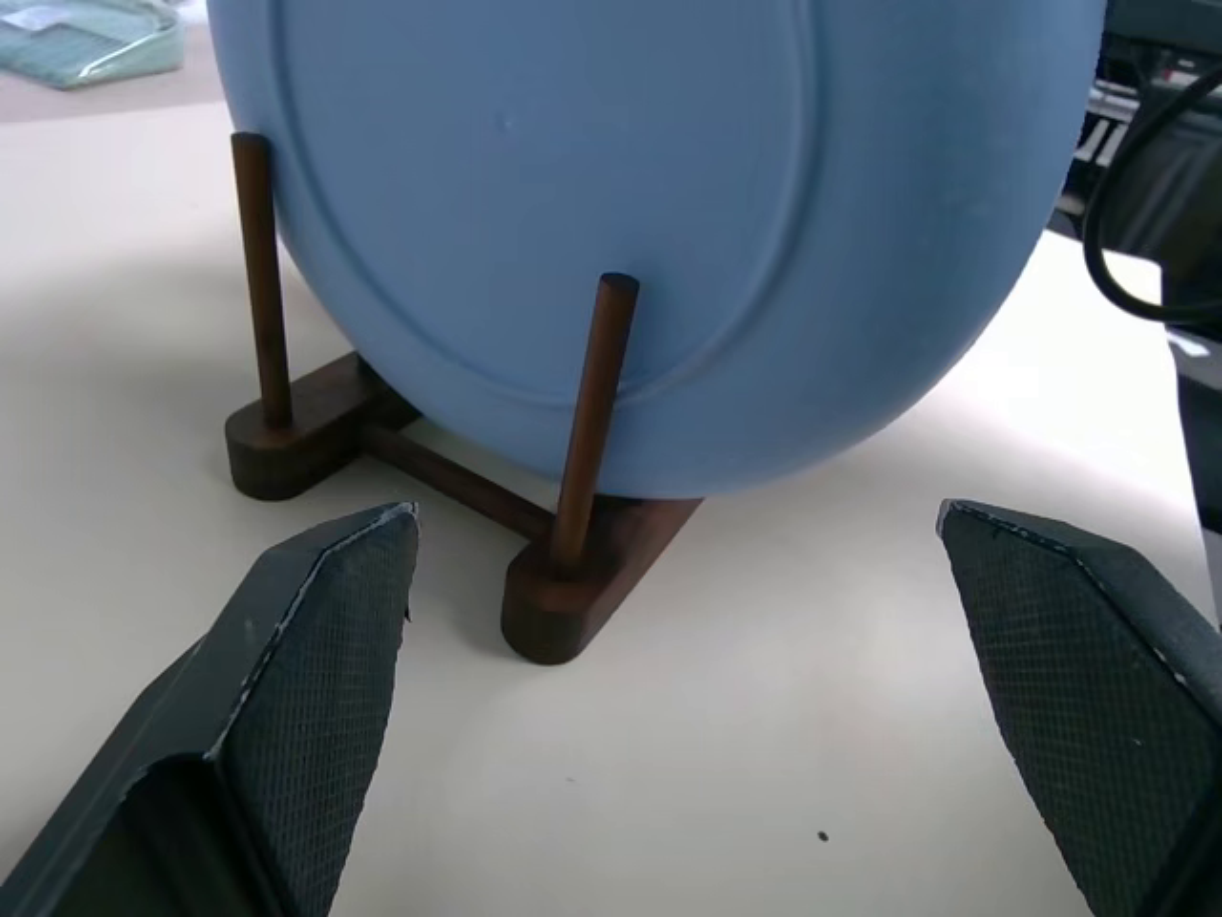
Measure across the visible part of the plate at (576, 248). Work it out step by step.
Real size ~ 16.9 cm
Edges: (291, 248), (1032, 248)
Size in pixels = 1032 - 291 = 741 px
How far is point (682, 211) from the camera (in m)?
0.14
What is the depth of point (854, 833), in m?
0.17
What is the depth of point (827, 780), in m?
0.18
